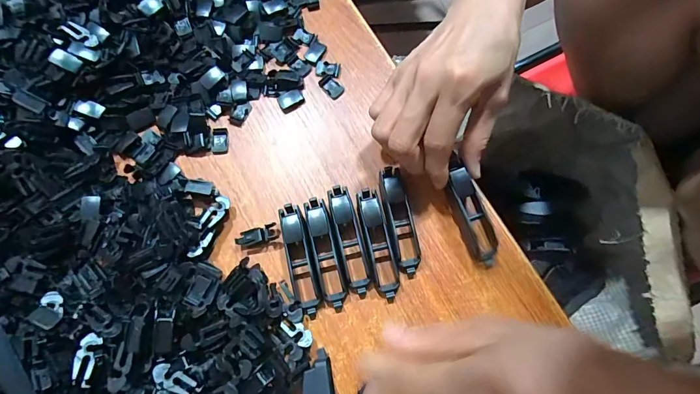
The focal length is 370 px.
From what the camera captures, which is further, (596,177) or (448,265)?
(596,177)

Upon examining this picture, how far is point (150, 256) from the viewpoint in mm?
243

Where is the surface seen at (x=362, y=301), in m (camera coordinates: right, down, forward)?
(0.008, 0.072, 0.255)

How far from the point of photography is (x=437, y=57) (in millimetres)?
220

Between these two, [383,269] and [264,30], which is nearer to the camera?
[383,269]

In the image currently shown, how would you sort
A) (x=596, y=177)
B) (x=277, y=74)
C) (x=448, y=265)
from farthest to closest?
(x=596, y=177) → (x=277, y=74) → (x=448, y=265)

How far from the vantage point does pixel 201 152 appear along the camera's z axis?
11.37 inches

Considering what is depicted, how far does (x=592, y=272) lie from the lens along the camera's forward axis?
1.343 ft

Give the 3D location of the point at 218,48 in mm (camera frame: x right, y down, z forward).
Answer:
(-107, -121, 302)

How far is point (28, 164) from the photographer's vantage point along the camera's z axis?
0.26 metres

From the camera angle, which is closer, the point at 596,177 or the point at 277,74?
the point at 277,74

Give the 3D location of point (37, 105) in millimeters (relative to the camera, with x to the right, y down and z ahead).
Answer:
(-218, -64, 258)

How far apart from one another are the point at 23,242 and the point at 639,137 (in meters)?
0.47

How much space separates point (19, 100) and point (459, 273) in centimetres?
32.8

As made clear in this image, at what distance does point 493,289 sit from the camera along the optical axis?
25.4 centimetres

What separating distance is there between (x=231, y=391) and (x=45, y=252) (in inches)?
6.23

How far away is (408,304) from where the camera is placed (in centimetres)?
25.2

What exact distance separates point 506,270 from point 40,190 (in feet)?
1.09

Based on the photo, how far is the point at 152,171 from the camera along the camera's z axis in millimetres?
278

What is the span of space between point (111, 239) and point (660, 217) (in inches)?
16.25

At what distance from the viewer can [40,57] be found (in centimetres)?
27.0

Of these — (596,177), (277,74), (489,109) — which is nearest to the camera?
(489,109)

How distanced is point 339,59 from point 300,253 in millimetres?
166
